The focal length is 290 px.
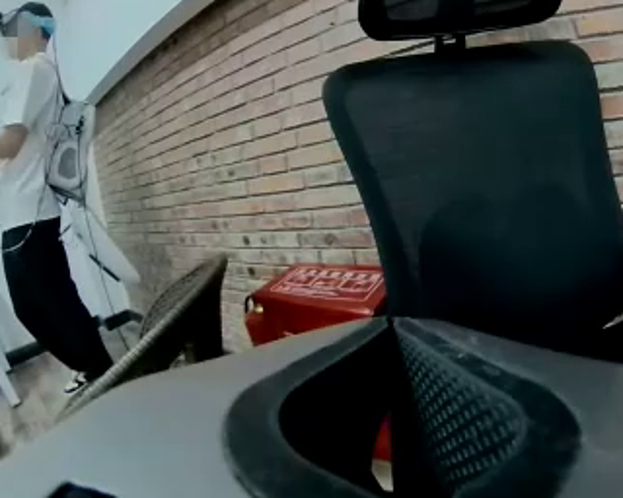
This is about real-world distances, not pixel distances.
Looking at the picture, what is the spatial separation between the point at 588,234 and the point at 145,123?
5.319 ft

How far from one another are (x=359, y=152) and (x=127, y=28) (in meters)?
1.212

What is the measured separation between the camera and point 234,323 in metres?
1.253

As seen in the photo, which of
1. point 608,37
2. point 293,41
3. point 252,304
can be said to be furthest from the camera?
point 252,304

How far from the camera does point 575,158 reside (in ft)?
1.117

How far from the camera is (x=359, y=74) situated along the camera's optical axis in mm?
440

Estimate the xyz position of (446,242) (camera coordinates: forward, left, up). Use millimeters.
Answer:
(407, -198, 4)

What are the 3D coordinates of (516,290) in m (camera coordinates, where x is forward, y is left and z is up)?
(0.391, -0.310, -0.080)

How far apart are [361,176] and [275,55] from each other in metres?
0.554

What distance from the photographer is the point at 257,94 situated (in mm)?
807

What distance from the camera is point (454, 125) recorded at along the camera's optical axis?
0.400 metres

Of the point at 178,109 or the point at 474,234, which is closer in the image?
the point at 474,234

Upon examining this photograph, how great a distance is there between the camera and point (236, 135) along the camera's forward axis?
90.6 centimetres

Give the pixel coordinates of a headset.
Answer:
(8, 22)

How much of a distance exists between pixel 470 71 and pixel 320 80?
405mm

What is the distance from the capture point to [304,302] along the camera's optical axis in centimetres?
67.1

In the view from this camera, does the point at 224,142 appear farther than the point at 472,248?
Yes

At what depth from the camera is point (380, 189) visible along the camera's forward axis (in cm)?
43.3
